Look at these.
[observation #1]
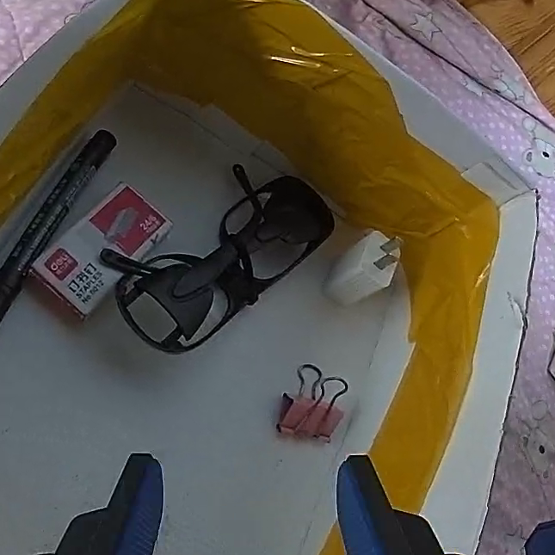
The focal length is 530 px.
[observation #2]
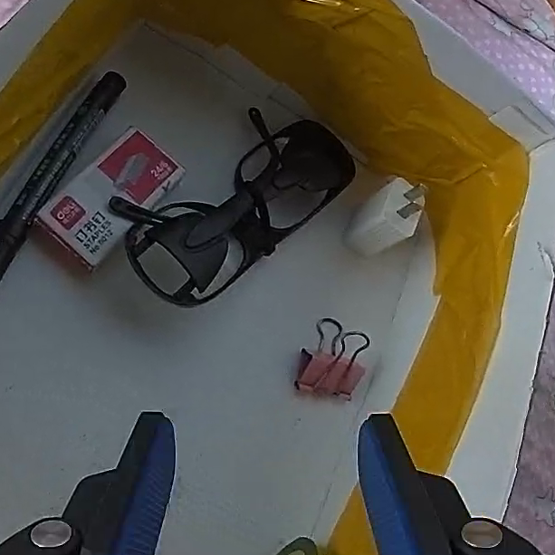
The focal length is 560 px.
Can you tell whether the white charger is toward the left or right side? right
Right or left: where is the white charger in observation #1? right
